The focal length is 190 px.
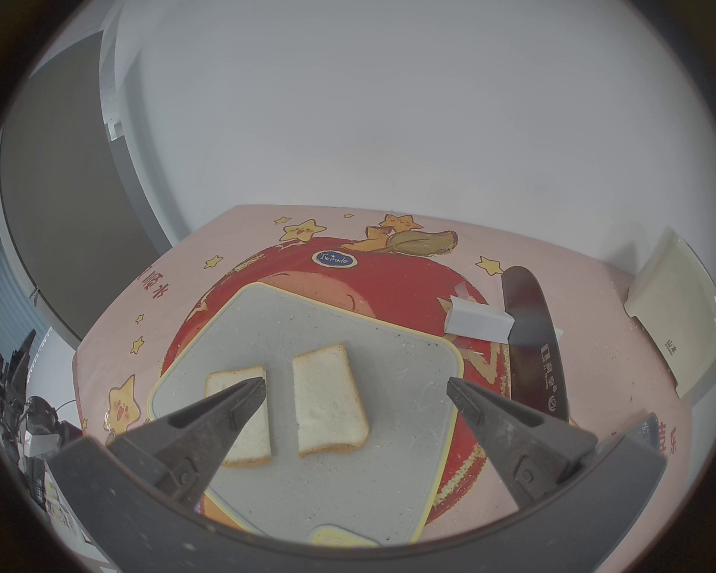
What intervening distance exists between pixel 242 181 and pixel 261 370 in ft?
1.690

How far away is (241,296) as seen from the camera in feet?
0.718

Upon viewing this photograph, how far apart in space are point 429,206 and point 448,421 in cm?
34.0

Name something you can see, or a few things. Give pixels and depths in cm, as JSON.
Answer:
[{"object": "small white block", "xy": [479, 320], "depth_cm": 15.2}]

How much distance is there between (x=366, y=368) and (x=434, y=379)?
0.055 m

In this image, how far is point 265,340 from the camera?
174mm

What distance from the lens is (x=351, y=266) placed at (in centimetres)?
25.0

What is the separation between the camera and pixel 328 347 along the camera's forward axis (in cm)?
15.5

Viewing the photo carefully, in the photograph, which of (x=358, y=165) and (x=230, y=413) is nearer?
(x=230, y=413)

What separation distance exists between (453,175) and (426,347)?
0.961ft

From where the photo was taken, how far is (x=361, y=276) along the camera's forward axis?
0.235 meters

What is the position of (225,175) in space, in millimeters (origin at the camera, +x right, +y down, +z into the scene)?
(-374, -317, 437)

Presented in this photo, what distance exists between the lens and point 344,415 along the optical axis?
116 millimetres

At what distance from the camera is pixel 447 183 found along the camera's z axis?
29.6 centimetres

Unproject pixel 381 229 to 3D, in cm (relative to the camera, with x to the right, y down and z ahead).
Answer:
(4.0, -9.5, 31.6)

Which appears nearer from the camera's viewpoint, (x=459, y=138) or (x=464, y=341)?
(x=464, y=341)

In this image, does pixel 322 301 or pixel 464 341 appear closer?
pixel 464 341

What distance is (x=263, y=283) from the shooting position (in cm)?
23.4
